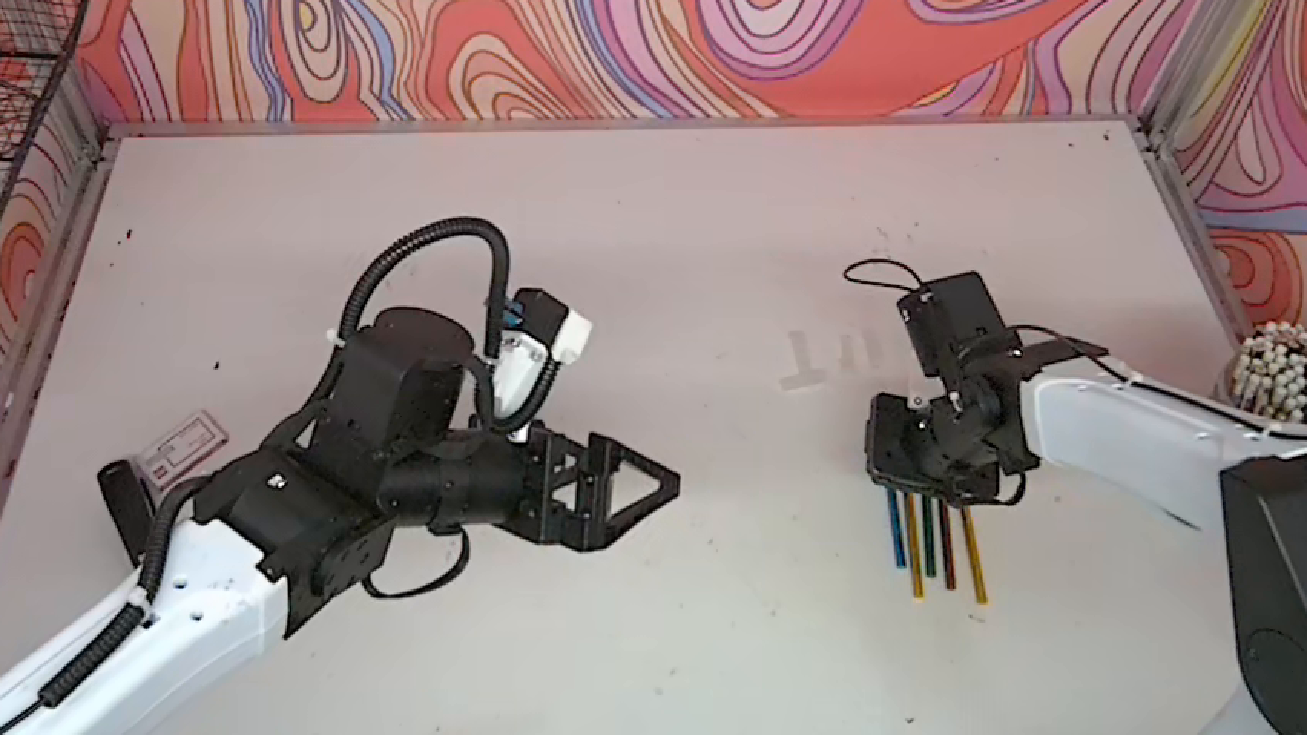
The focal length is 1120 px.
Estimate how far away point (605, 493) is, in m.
0.66
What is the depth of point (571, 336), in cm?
70.1
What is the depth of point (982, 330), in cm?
77.8
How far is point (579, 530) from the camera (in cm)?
64.7
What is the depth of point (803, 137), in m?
1.24
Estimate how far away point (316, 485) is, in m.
0.58
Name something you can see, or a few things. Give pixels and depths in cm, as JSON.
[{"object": "aluminium frame corner post", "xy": [86, 117], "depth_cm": 122.3}]
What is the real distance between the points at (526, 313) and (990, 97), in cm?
77.8
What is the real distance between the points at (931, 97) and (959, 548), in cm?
53.5
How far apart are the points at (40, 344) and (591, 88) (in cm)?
61.5
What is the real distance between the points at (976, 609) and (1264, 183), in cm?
53.6
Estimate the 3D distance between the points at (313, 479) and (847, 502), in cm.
52.1
